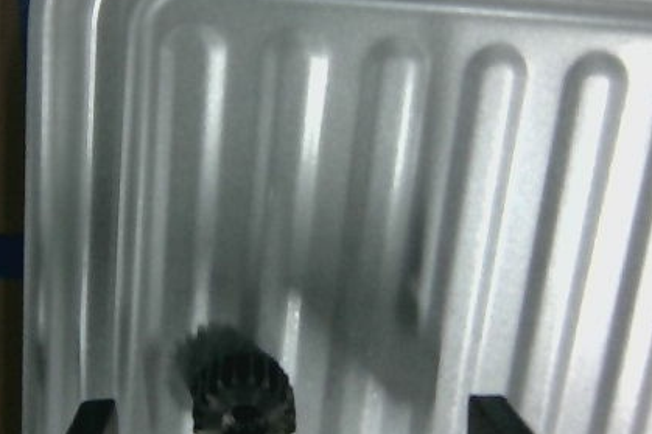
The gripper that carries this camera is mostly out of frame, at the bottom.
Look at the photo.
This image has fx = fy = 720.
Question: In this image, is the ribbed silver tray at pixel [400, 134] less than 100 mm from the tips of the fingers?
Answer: Yes

